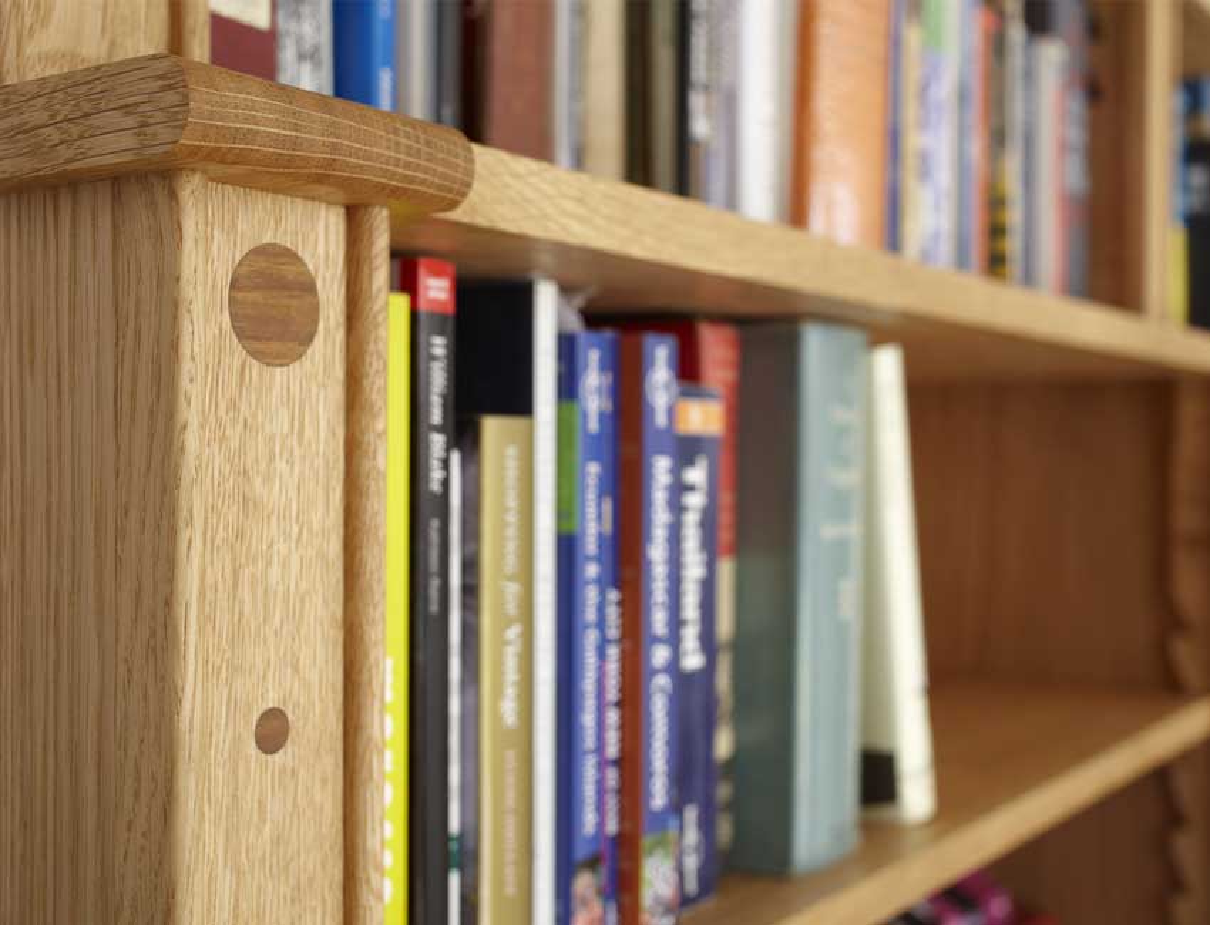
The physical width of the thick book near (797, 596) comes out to 44 millimeters.
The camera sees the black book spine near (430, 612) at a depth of 614 millimeters.
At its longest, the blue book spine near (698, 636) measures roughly 184 millimeters.
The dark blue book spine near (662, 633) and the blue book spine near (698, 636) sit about 33 millimeters from each other.
